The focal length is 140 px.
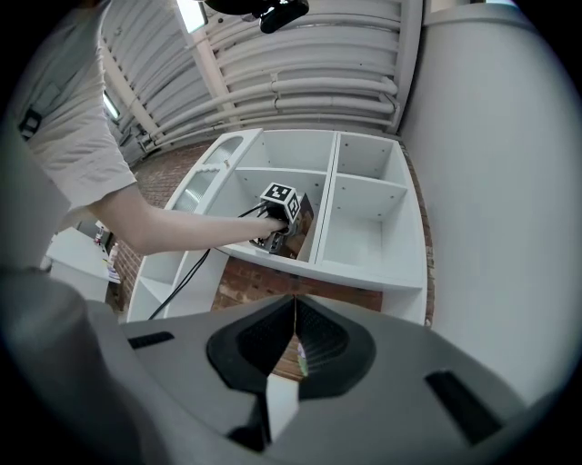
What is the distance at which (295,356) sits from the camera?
43.7cm

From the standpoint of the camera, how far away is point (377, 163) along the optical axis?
0.609 m

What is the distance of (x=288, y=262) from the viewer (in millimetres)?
343

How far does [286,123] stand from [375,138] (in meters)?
1.035

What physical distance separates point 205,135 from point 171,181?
79.1 centimetres

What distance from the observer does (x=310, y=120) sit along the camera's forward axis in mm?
1100

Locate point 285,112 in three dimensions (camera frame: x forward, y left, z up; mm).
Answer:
(1042, 73, 1086)

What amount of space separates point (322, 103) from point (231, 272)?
1.354 metres

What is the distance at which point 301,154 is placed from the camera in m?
0.724

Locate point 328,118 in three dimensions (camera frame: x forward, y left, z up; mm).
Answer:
(990, -313, 972)

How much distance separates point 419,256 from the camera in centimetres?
28.3

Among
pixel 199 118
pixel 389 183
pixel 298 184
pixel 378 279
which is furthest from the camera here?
pixel 199 118

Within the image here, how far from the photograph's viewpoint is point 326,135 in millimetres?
584

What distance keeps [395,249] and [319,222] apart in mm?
307

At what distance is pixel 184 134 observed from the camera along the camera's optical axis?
4.687 ft

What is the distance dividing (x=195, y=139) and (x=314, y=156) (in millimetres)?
1967

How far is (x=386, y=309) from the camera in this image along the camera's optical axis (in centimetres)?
40.0

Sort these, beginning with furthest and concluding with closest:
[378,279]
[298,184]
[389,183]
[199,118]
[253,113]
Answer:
[199,118]
[253,113]
[298,184]
[389,183]
[378,279]

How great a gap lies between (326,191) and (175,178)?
172.9cm

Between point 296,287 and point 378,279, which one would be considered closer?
point 378,279

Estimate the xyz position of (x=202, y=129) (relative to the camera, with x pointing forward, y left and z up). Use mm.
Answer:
(1330, 1153, 1276)

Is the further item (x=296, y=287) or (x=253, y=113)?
(x=253, y=113)

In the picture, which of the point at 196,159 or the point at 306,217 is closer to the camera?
the point at 306,217
